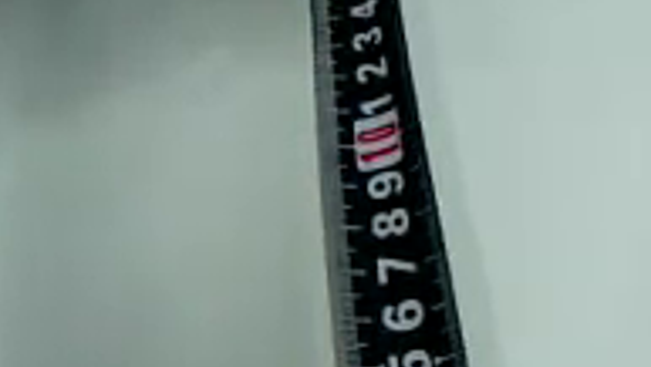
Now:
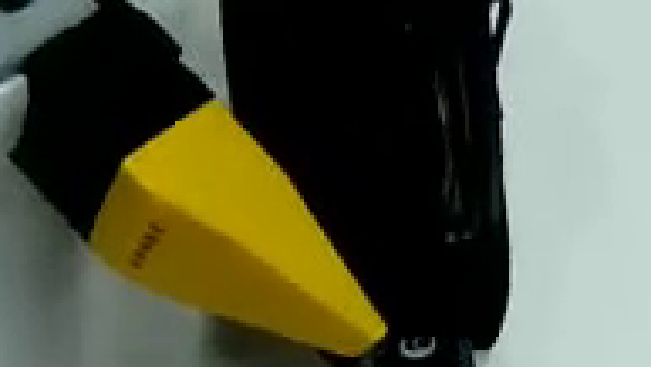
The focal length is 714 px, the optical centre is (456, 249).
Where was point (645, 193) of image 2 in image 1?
out of view
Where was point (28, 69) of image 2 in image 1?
out of view
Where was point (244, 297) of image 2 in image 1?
out of view
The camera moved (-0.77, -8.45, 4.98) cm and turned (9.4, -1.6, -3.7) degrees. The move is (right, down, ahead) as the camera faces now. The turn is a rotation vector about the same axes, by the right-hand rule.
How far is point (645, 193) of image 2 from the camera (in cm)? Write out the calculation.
In image 1: out of view, so can't triangulate
Estimated depth ≈ 17.6 cm
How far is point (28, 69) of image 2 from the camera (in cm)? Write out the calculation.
In image 1: out of view, so can't triangulate
Estimated depth ≈ 8.5 cm
